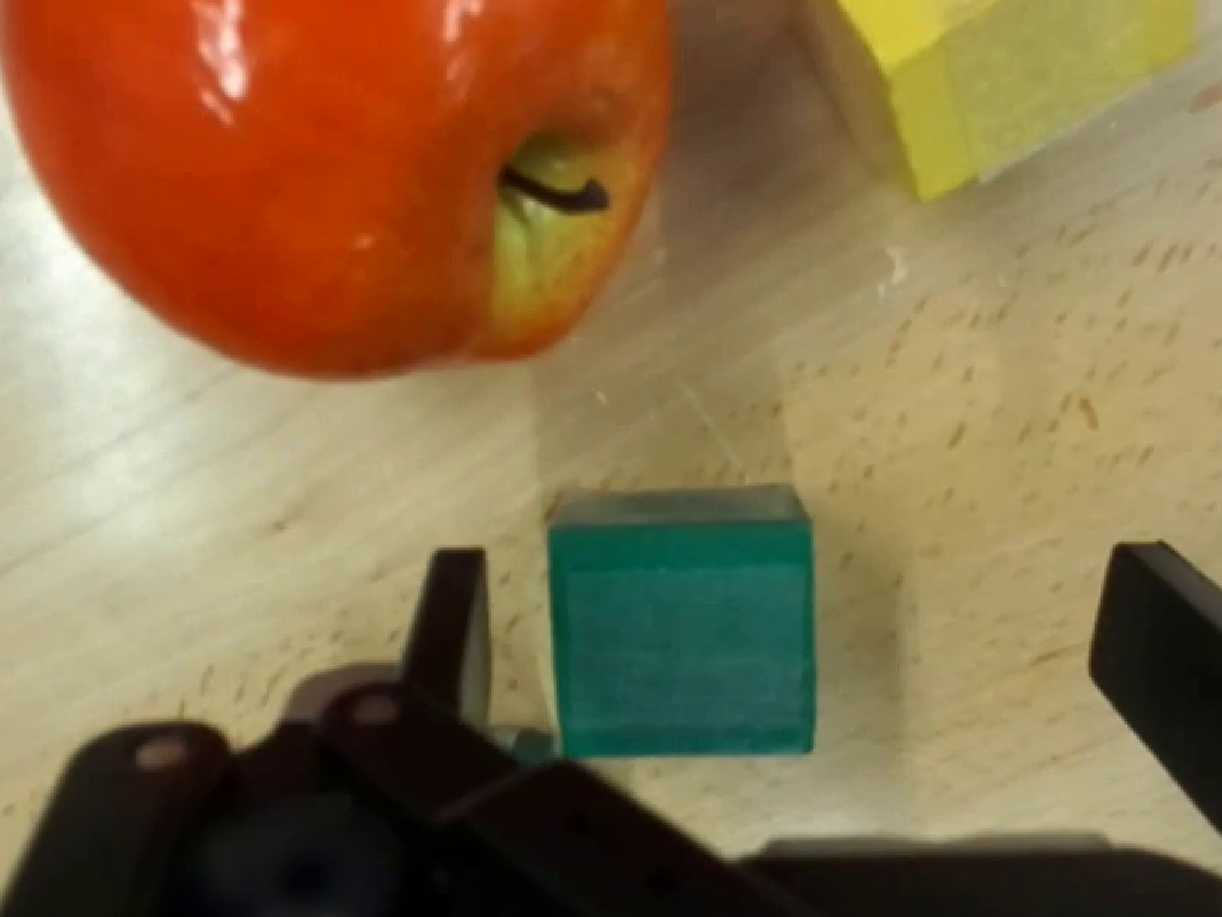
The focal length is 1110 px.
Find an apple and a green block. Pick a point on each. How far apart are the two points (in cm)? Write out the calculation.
Apple: pixel (348, 171), depth ~ 11.4 cm
Green block: pixel (683, 564), depth ~ 16.4 cm
Offset across the image ~ 5.5 cm
Depth offset = 16.4 - 11.4 = 5.0 cm
Straight-line distance = sqrt(offset across the image**2 + depth offset**2) = sqrt(5.5**2 + 5.0**2) = 7.4 cm
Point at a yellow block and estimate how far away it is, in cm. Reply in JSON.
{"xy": [964, 77], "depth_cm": 13.8}
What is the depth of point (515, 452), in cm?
19.0
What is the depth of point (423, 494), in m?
0.193
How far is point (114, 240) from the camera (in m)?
0.124
